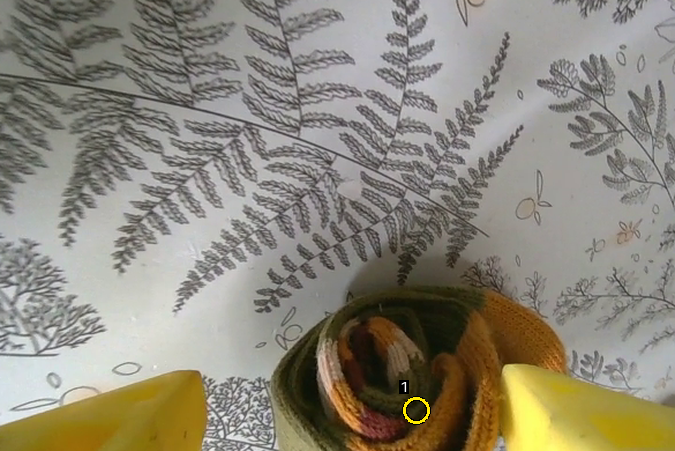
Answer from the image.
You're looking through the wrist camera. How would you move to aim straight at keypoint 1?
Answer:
1.4 centimetres to the right, 0.8 centimetres down.
